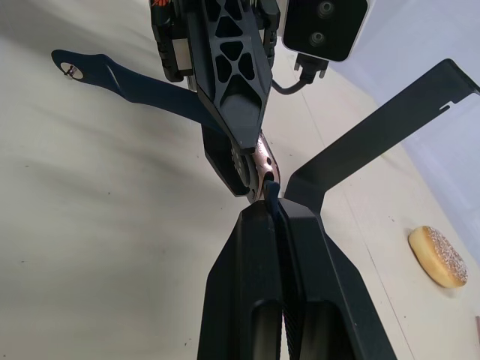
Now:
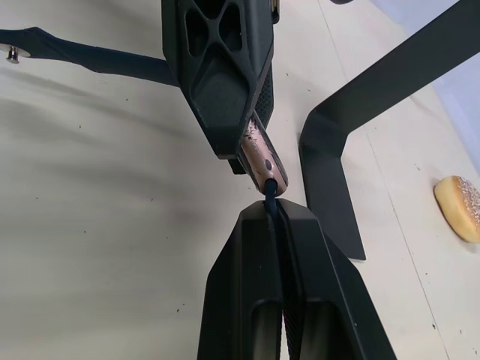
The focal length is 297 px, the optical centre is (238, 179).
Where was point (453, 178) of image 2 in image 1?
[423, 227]
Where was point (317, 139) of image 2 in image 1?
[299, 197]
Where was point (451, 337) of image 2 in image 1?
out of view
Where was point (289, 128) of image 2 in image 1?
hidden
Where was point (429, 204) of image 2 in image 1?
[404, 252]
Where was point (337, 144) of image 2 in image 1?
[316, 201]
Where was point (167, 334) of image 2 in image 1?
out of view
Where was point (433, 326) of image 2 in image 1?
out of view
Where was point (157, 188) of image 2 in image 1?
[170, 242]
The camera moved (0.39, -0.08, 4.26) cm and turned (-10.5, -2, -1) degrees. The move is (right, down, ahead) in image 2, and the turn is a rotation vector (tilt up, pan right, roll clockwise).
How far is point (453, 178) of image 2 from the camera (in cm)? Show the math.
Same point in image 1: (423, 227)
Lens distortion: small
With the camera's turn undone = (423, 227) rotated by (10.5, 2, 1) degrees = (435, 176)
Parallax in x = 435 - 453 = -18 px
Pixels from centre = 435 - 238 = 197 px
Depth = (focal length × move right - pixels from centre × move ahead) / parallax = (297 × 0.39 - 197 × 4.26) / (-18) = (115.83 - 839.22) / (-18) = -723.39 / (-18) = 40.2 cm
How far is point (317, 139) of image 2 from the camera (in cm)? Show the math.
Same point in image 1: (299, 197)
Lens distortion: small
With the camera's turn undone = (299, 197) rotated by (10.5, 2, 1) degrees = (310, 143)
Parallax in x = 310 - 317 = -7 px, too small to triangulate
Estimated depth ≈ 26.0 cm
